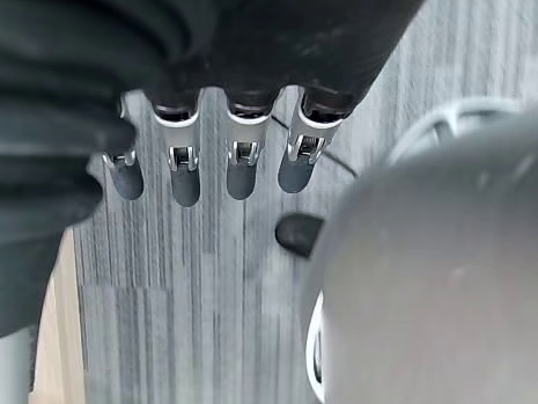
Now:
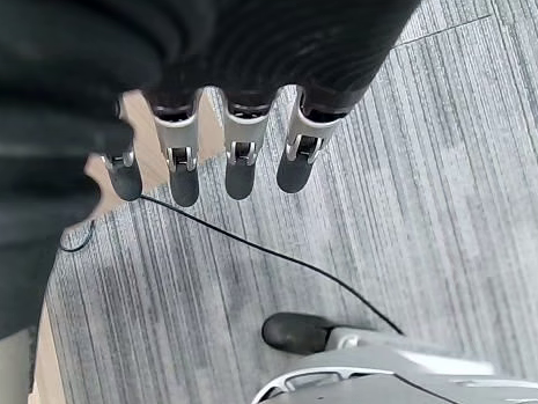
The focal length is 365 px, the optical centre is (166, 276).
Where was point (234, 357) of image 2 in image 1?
[242, 248]
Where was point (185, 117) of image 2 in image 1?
on the gripper
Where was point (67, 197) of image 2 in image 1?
on the gripper
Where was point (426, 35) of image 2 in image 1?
out of view
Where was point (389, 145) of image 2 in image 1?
[472, 40]
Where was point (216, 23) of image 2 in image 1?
on the gripper
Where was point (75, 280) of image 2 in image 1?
hidden
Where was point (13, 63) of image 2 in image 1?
on the gripper
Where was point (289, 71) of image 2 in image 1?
on the gripper
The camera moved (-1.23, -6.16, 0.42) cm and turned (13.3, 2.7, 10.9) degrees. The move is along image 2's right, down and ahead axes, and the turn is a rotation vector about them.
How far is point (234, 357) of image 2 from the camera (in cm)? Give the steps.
Match in image 1: (242, 248)
Lens distortion: small
Without the rotation = (242, 248) rotated by (-13.3, -2.7, -10.9) degrees = (226, 320)
Disparity in y = 320 - 357 = -37 px
Pixels from centre = 320 - 276 = 44 px
Depth = (focal length * move down - pixels from centre * move ahead) / disparity = (365 * (-6.16) - 44 * 0.42) / (-37) = (-2248.4 - 18.48) / (-37) = -2266.88 / (-37) = 61.3 cm
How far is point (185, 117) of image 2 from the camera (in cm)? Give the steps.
Match in image 1: it moves with the camera, so can't triangulate
Depth ≈ 11.7 cm
